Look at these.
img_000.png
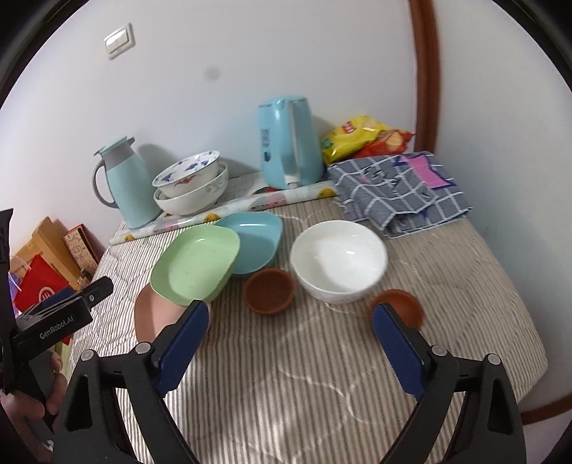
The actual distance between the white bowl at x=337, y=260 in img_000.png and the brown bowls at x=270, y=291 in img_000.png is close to 106 mm.
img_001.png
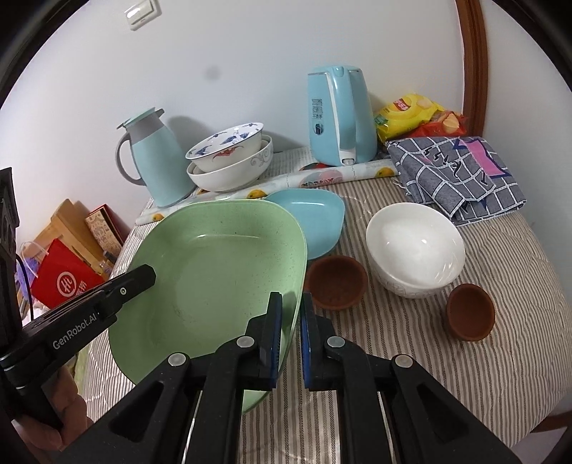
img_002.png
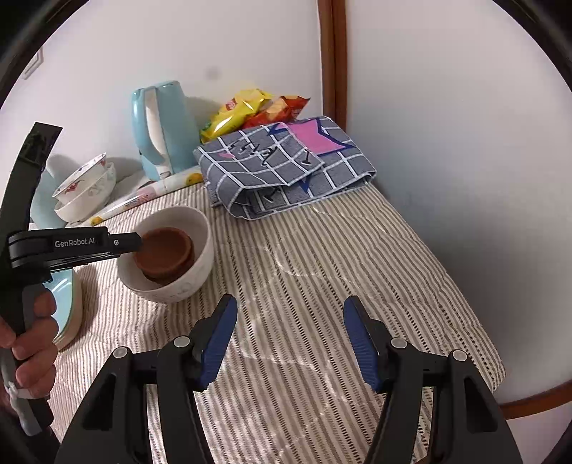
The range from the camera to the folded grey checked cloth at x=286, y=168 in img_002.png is 336 mm.
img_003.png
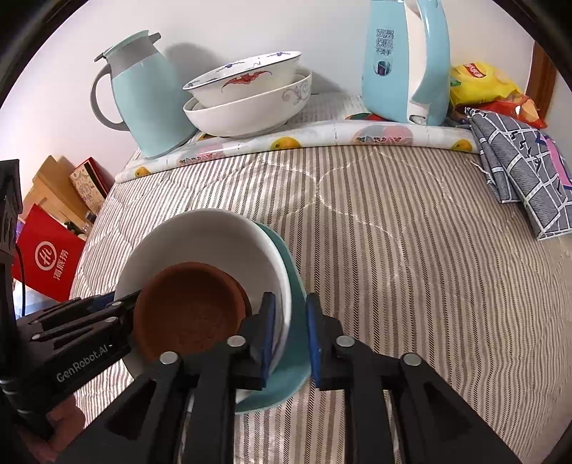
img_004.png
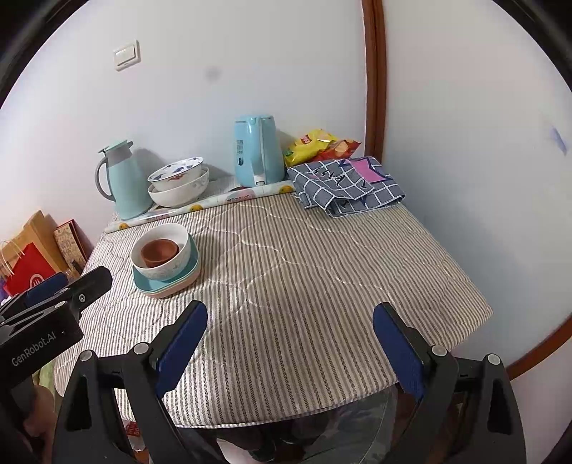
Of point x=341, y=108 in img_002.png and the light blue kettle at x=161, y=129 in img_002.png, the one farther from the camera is point x=341, y=108 in img_002.png.
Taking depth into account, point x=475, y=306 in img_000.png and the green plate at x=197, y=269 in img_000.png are 440 mm apart.
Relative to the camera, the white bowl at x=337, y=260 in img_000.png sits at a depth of 315 mm.
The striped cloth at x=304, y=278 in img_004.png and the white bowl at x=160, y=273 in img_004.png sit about 244 mm from each other.
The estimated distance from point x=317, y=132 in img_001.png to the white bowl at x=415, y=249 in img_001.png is 286 mm.
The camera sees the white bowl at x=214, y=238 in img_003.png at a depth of 141 mm.
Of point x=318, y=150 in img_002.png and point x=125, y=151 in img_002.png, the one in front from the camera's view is point x=318, y=150 in img_002.png.
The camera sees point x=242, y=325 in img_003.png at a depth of 90 mm.
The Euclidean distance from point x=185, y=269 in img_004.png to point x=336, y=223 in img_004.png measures 327 mm.
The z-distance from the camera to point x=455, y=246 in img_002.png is 323 mm.
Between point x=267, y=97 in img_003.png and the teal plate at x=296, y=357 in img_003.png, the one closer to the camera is the teal plate at x=296, y=357 in img_003.png.
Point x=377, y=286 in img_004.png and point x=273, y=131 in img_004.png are 470 mm apart.
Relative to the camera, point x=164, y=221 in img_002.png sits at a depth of 246 mm.
